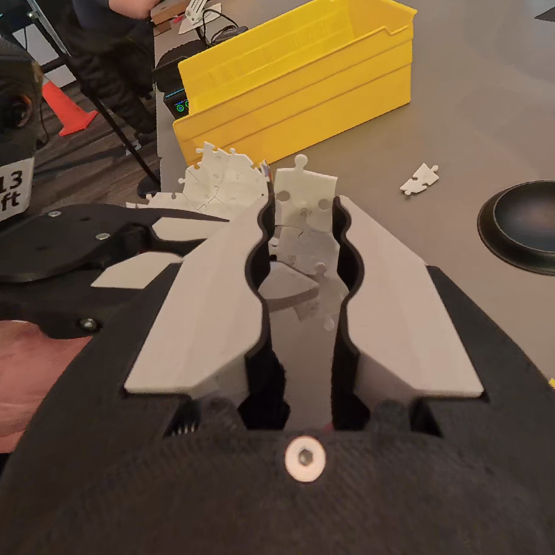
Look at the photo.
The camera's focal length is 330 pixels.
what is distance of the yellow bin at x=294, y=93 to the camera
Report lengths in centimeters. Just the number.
33.8
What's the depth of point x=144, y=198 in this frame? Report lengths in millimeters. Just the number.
1928
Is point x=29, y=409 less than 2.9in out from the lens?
no
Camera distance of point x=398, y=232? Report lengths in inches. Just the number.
11.1
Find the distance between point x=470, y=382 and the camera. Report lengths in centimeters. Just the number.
6.5
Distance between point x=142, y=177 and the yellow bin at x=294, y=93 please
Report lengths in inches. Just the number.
79.8
